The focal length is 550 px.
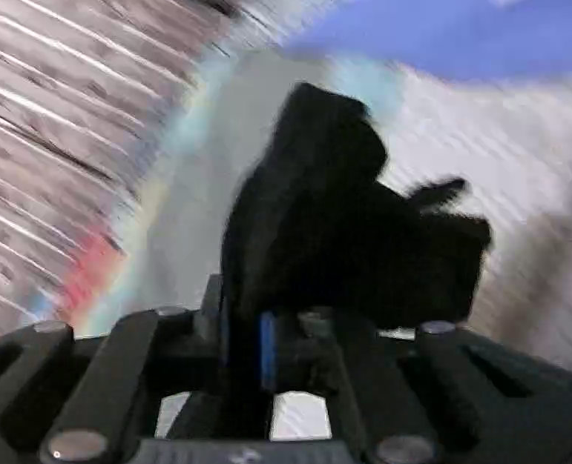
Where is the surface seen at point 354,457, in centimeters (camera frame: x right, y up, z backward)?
(0.8, -2.7, -6.2)

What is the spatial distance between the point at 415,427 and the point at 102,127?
1353 millimetres

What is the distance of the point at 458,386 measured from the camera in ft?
0.250

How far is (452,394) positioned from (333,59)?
0.548 meters

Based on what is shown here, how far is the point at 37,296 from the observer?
135.3 centimetres

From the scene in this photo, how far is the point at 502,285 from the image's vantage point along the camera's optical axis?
329mm

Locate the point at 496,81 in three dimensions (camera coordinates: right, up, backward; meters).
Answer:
(0.168, 0.116, -0.407)

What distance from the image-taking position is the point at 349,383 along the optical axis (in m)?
0.078

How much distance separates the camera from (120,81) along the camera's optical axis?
1.285m

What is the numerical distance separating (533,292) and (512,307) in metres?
0.017

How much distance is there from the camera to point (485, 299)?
0.340m

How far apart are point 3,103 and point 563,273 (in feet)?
4.243

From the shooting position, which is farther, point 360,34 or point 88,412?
point 360,34

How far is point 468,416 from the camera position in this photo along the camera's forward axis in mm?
69

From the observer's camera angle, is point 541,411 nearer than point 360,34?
Yes

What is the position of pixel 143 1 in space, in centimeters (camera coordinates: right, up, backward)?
(-34.4, 55.6, -123.7)

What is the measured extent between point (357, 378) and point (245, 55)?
2.285 feet

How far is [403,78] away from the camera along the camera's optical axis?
0.519 metres

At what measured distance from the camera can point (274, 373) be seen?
0.101 metres

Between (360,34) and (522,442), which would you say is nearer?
(522,442)

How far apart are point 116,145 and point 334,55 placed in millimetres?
885
